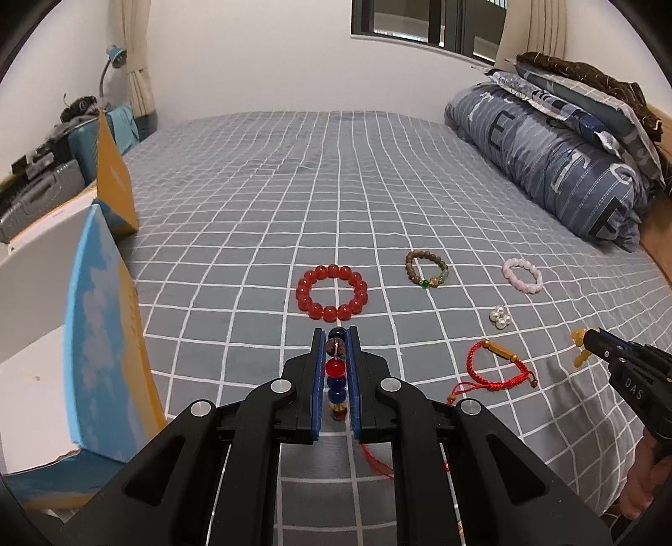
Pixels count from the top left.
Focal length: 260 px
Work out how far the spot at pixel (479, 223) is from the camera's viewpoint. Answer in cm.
about 41 cm
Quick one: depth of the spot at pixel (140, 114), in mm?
about 757 mm
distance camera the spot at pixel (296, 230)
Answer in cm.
about 35 cm
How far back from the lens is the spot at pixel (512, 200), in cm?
about 53 cm
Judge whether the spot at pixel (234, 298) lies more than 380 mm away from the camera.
no
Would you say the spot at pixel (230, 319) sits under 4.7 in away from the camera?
no
